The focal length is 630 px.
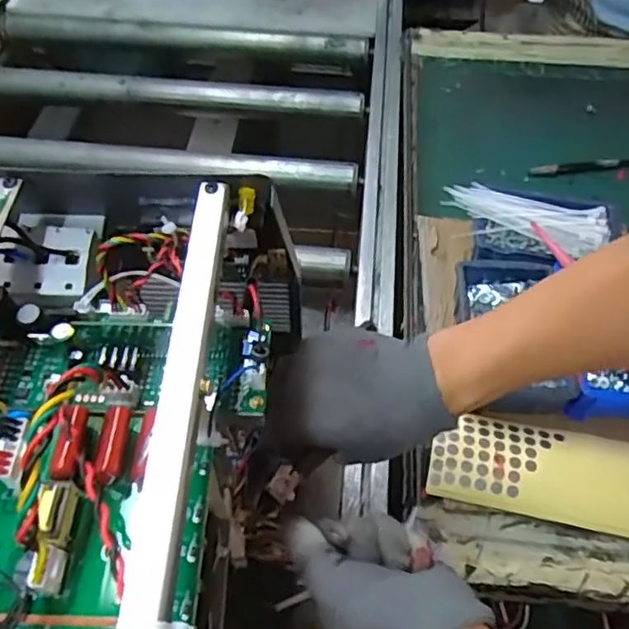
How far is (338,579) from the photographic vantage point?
357 millimetres

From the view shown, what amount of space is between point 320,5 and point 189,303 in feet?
2.844

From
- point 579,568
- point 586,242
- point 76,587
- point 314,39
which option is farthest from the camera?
point 314,39

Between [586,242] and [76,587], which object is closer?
[76,587]

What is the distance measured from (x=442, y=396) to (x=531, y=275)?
0.817 feet

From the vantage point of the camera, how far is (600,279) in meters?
0.351

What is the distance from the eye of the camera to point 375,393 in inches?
16.15

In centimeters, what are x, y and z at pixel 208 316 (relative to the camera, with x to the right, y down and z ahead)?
(-5.0, 0.1, 29.6)

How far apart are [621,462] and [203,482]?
1.303ft

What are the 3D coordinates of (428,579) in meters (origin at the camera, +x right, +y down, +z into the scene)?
(0.065, 0.150, 0.360)

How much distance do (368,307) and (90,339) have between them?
1.188 feet

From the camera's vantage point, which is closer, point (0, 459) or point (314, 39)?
point (0, 459)

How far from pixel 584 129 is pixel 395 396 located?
57.8cm

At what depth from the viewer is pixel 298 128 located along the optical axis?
952mm

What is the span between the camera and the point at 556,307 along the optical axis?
36.1cm

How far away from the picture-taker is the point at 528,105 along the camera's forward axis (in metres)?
0.835

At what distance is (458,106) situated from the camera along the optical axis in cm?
82.6

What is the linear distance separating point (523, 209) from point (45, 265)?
0.467 metres

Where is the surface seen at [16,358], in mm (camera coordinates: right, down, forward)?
(-164, 24, 345)

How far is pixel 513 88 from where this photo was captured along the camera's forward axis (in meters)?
0.855

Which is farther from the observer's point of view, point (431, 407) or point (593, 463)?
point (593, 463)

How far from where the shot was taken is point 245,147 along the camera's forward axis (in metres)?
1.025

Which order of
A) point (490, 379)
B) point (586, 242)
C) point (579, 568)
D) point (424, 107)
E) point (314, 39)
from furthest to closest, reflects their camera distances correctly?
point (314, 39) > point (424, 107) > point (586, 242) > point (579, 568) > point (490, 379)
